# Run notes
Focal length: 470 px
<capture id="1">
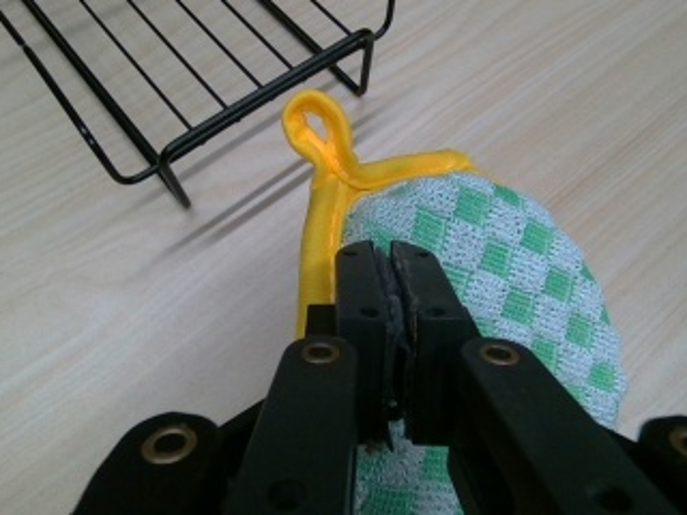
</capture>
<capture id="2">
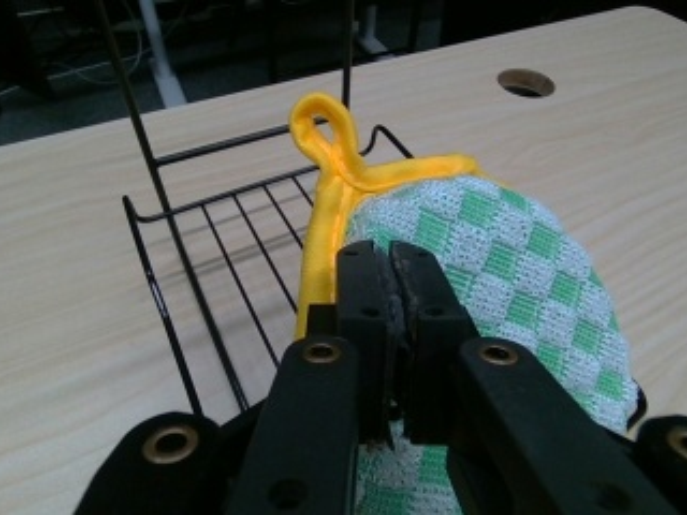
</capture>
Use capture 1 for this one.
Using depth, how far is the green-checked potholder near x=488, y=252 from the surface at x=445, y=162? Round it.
4cm
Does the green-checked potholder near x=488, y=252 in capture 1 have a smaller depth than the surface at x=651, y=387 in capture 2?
Yes
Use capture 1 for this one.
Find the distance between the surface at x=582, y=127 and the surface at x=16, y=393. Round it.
29cm
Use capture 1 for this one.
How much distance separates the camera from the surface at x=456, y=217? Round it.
14cm
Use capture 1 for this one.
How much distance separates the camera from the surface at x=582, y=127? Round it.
24cm
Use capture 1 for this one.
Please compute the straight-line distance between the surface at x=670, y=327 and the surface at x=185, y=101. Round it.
25cm
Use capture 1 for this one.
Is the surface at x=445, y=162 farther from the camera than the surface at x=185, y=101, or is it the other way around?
The surface at x=185, y=101
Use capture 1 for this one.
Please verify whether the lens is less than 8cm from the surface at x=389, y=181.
No
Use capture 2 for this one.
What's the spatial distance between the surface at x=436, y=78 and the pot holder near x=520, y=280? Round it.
31cm
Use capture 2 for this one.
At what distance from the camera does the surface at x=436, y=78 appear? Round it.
40cm
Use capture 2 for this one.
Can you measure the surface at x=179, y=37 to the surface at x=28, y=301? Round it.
177cm
